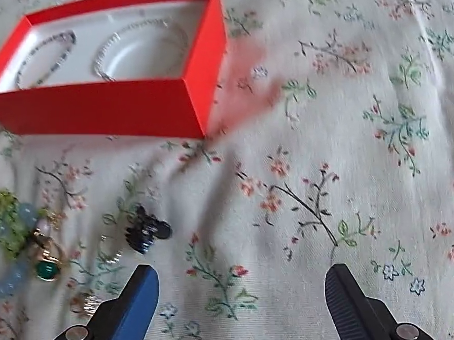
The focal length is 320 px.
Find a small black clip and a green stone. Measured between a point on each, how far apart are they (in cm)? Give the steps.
Small black clip: at (146, 228), depth ≈ 17.5 cm
Green stone: at (46, 269), depth ≈ 16.7 cm
Gap in the image plane ≈ 7.4 cm
Depth gap = 17.5 - 16.7 = 0.8 cm
Straight-line distance = √(gap in the image plane² + depth gap²) = √(7.4² + 0.8²) = 7.4 cm
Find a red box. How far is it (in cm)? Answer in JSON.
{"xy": [171, 105], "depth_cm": 16.8}
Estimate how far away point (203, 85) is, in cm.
18.1
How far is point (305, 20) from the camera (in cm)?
22.6
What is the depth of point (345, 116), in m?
0.189
